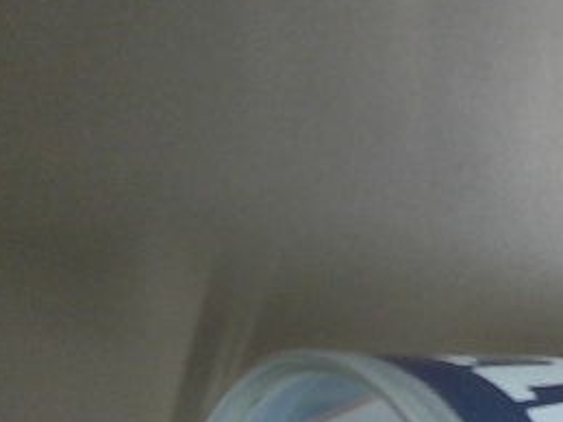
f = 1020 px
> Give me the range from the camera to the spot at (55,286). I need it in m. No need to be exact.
Depth: 0.17 meters.
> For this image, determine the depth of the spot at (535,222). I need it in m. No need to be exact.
Its depth is about 0.22 meters.
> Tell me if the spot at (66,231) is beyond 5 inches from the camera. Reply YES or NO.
YES
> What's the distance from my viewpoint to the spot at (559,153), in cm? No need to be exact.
22 centimeters.
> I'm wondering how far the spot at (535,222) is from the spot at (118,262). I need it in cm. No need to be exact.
I'd say 10 centimeters.
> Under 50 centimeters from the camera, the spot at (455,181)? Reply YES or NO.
YES
